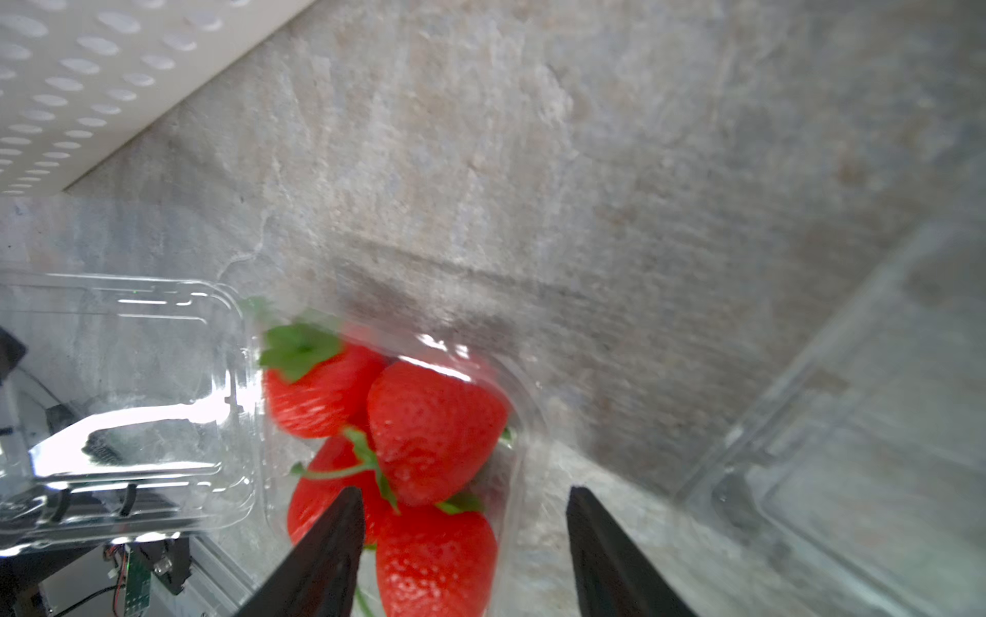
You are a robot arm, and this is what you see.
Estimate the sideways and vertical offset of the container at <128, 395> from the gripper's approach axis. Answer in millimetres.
left: 246 mm, then down: 74 mm
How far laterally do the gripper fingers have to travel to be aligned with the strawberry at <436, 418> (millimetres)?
left: 11 mm
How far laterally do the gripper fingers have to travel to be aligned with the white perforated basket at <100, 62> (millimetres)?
left: 125 mm
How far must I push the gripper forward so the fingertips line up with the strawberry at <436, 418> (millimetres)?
about 15 mm
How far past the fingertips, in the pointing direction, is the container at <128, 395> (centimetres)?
about 13.0 cm
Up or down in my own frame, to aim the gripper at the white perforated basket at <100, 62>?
up
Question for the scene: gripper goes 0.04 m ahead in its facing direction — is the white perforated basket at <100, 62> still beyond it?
yes
